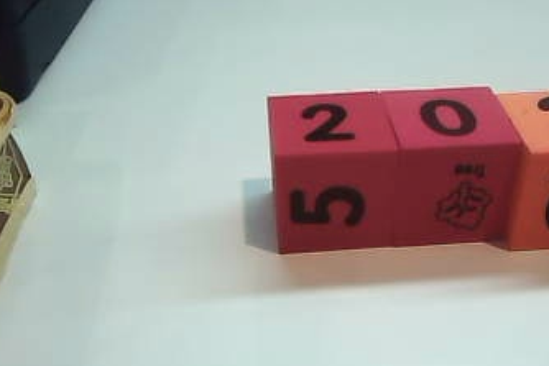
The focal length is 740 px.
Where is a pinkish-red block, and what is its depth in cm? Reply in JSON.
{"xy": [336, 150], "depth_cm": 29.6}
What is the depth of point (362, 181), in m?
0.30
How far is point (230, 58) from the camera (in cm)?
48.0
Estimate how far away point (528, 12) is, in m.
0.54
